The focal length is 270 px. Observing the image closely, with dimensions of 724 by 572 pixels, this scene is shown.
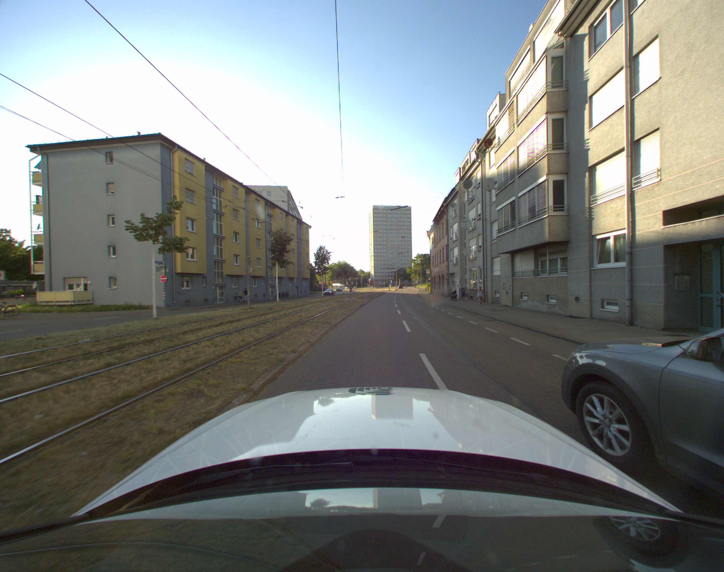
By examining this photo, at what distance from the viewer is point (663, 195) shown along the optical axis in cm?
795

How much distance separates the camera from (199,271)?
27235 millimetres

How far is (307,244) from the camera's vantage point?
194 feet

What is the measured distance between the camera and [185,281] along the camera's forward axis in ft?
87.3

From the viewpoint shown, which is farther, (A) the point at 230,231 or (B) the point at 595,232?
(A) the point at 230,231

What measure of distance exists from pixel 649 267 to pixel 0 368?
50.9 feet

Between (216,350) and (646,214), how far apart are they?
12.7 metres

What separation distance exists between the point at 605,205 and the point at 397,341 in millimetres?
9549

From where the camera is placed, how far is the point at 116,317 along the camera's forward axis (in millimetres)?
17737

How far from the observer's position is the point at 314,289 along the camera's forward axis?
3038 inches

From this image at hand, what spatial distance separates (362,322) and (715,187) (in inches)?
423

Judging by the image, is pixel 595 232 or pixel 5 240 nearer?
pixel 595 232

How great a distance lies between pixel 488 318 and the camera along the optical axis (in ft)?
42.9

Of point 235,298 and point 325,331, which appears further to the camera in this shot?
point 235,298

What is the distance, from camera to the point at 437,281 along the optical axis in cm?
4537

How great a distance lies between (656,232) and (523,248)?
21.6ft

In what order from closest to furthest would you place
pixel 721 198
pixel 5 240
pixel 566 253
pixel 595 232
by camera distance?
1. pixel 721 198
2. pixel 595 232
3. pixel 566 253
4. pixel 5 240

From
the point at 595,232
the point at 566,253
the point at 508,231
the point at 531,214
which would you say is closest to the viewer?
the point at 595,232

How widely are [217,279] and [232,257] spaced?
3247 millimetres

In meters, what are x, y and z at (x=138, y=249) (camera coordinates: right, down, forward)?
(-20.23, -3.03, 24.01)

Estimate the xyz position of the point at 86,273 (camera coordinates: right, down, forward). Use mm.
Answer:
(-25631, -979, 24717)

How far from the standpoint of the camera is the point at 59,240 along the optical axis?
25095 mm

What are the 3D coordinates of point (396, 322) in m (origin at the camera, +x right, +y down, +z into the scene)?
(1.24, 1.59, 11.47)
